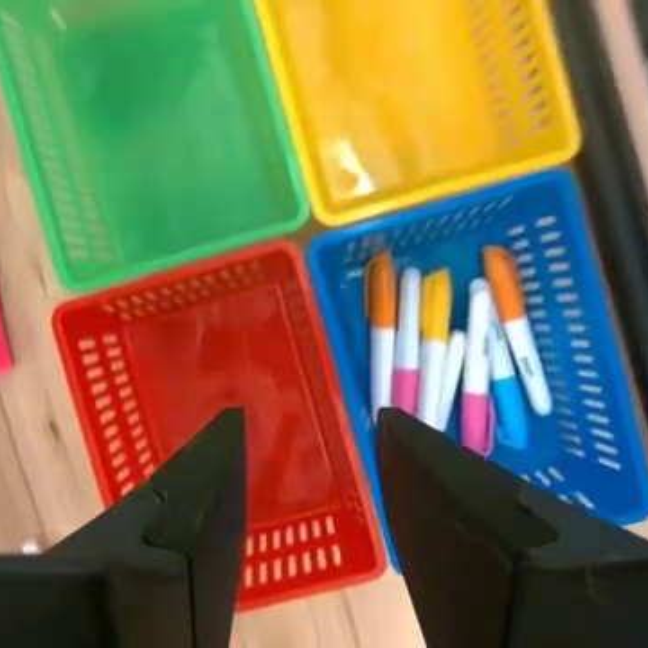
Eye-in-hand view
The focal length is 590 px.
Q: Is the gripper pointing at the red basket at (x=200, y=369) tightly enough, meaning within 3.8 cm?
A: No
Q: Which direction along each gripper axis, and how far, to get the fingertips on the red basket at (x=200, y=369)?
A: 4.0 cm to the left, 7.4 cm down and 18.6 cm forward
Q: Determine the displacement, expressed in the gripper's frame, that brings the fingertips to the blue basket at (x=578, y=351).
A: 13.5 cm to the right, 4.7 cm down and 14.6 cm forward
